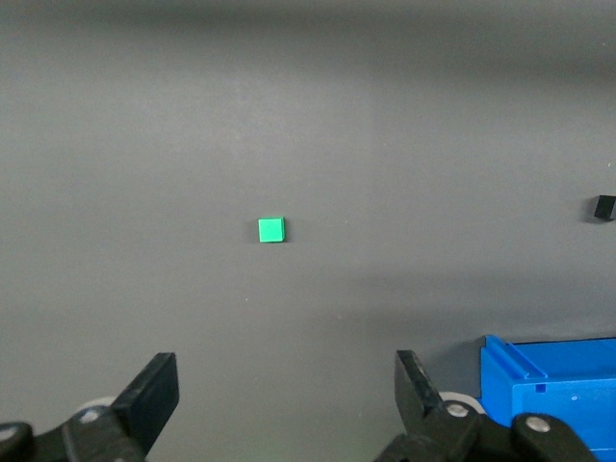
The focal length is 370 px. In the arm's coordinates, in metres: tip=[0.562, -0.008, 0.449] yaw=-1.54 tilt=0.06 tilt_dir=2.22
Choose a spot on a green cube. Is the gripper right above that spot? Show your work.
Green cube: pixel (270, 228)
Spot straight below the gripper: (318, 239)
Offset right in the picture ~ -0.071 m
Offset up in the picture ~ 0.023 m
Picture right, in the arm's axes = (cos(yaw), sin(yaw)) = (cos(-1.54), sin(-1.54)) = (0.031, -1.000)
Picture up, in the arm's axes = (-sin(yaw), cos(yaw)) = (1.000, 0.031)
Move = offset right * picture right + offset up * picture up = -0.071 * (0.031, -1.000) + 0.023 * (1.000, 0.031) = (0.021, 0.072) m
Goal = tip + move = (0.562, -0.008) + (0.021, 0.072) = (0.583, 0.064) m
Length of the move = sqrt(0.021**2 + 0.072**2) = 0.075 m
Lined up (within 0.02 m)? 0.075 >= 0.02, so no
